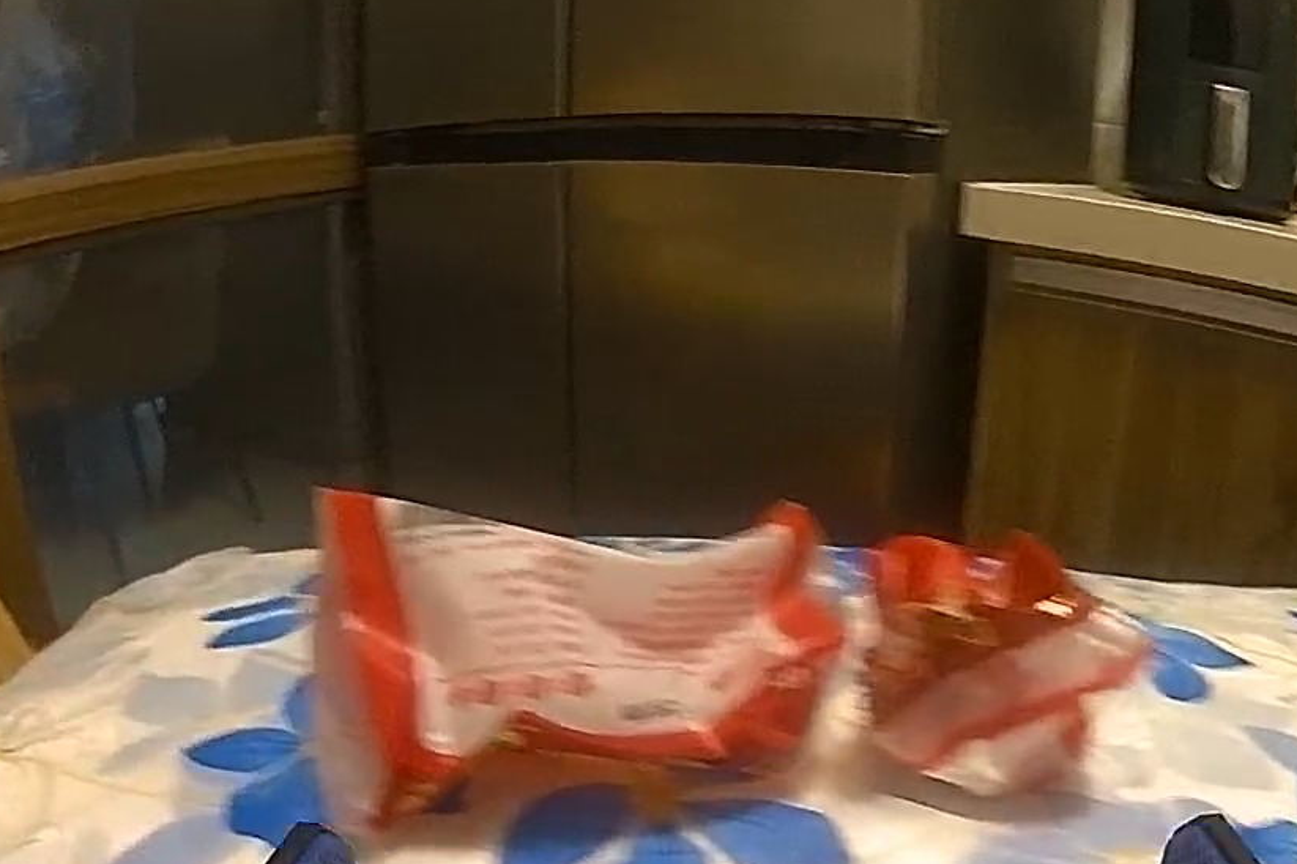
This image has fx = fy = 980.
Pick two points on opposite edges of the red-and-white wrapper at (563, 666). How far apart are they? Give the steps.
Real span ≈ 14.1 cm
Edge pixels: (315, 659), (828, 674)
Span in pixels = √((828 − 315)² + (674 − 659)²) = 513 px
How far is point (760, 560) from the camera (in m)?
0.285
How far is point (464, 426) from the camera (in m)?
1.118
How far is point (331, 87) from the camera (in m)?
1.068
